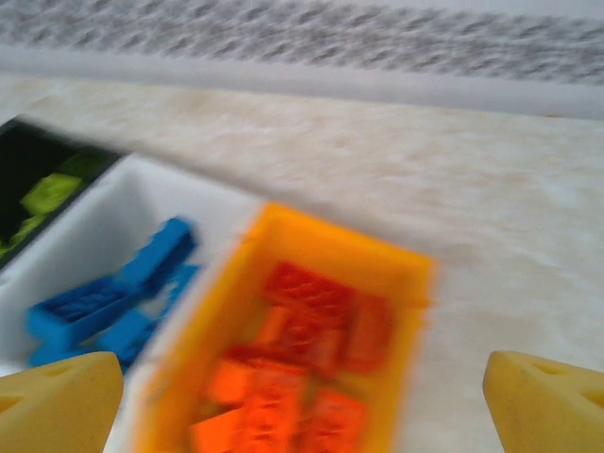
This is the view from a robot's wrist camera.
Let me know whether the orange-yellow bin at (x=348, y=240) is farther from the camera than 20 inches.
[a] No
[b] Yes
a
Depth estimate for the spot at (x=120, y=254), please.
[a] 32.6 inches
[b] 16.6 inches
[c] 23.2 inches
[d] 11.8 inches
d
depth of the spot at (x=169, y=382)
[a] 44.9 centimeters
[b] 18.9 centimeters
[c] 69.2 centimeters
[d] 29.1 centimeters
b
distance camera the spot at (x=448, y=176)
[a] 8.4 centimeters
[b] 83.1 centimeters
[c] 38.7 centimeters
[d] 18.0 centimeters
c
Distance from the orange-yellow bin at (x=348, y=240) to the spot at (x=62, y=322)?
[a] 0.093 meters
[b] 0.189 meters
b
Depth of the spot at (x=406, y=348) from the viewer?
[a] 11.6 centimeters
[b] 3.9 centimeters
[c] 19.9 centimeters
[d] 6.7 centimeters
c
